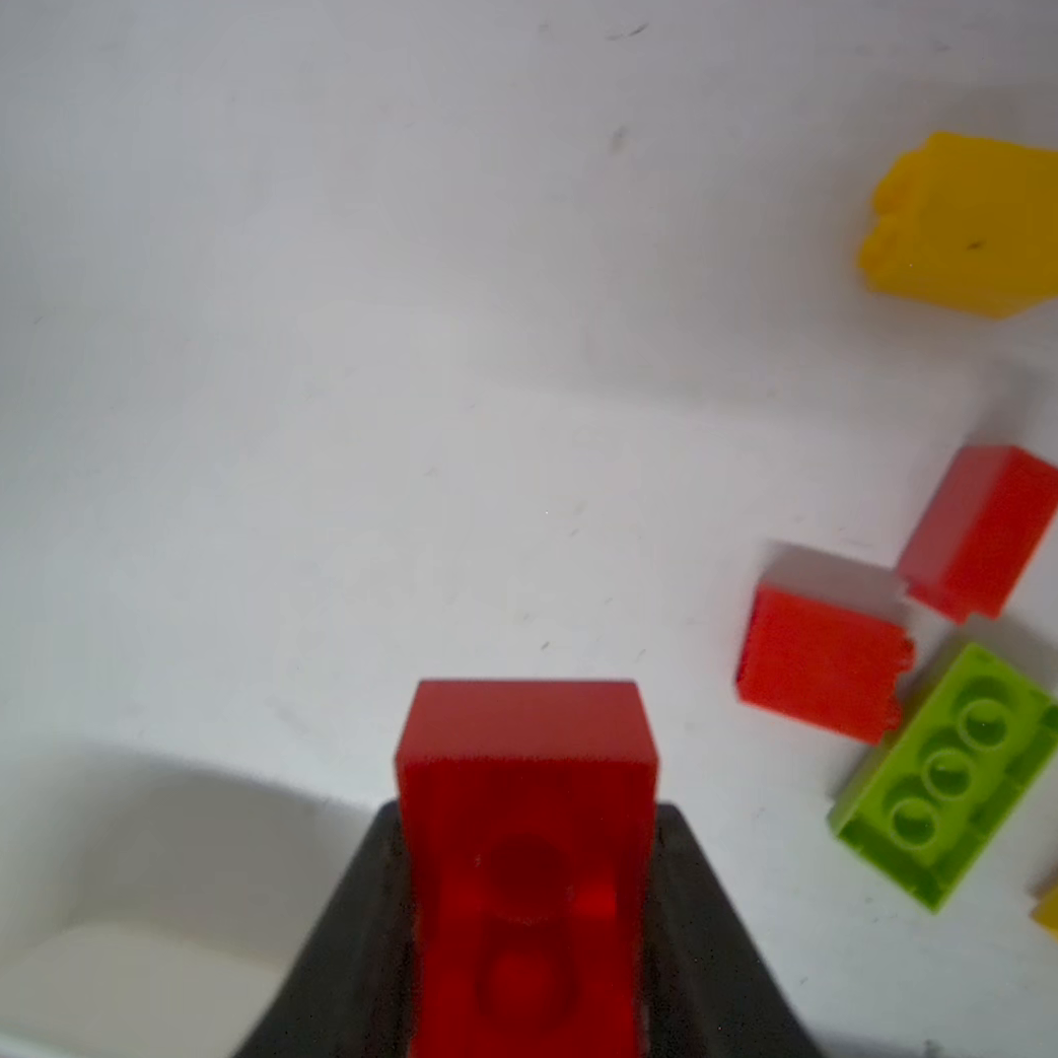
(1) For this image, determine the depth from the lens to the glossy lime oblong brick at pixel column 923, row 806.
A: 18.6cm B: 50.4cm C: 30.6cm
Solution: A
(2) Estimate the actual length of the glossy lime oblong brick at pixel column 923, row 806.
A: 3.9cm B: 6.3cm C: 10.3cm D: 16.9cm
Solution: B
